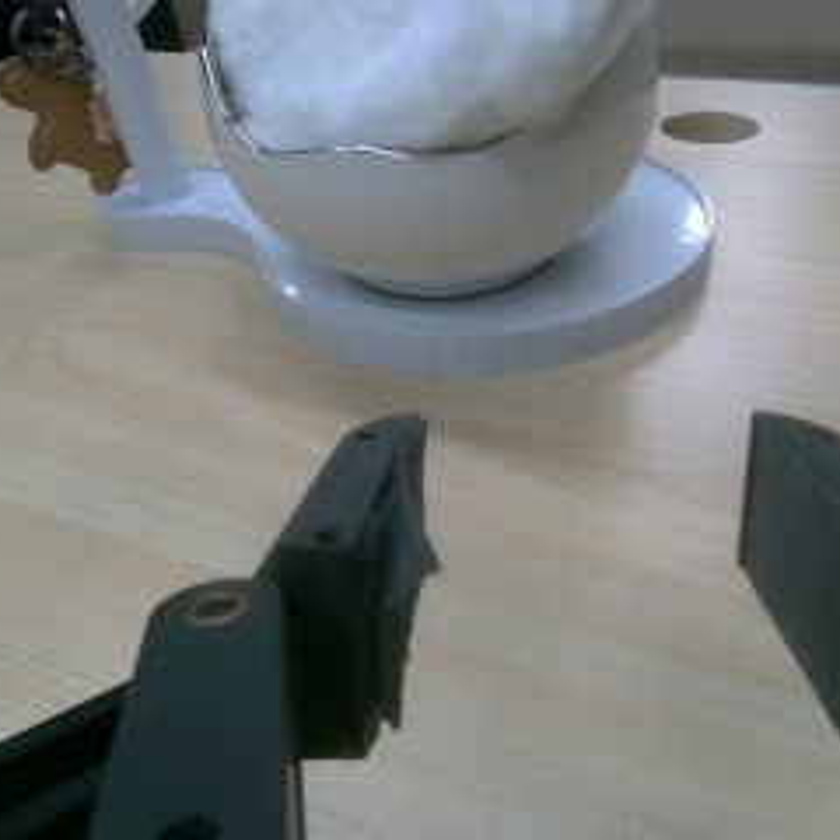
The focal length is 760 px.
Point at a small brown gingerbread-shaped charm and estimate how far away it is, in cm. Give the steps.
Location: (71, 138)
Endpoints: (29, 141), (104, 105)
Size in pixels = sqrt((104 - 29)^2 + (141 - 105)^2) = 83 px
Actual size ≈ 3.2 cm
Distance from the camera = focal length * actual size / size in pixels = 760 * 3.2 / 83 = 29.3 cm
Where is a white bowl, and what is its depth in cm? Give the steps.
Location: (439, 222)
Endpoints: (228, 175), (640, 152)
Size in pixels = sqrt((640 - 228)^2 + (175 - 152)^2) = 413 px
Actual size ≈ 11.6 cm
Distance from the camera = focal length * actual size / size in pixels = 760 * 11.6 / 413 = 21.3 cm
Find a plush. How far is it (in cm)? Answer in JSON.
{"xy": [390, 75], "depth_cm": 18.2}
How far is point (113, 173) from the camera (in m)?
0.314
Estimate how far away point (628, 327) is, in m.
0.237
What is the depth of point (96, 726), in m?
0.064
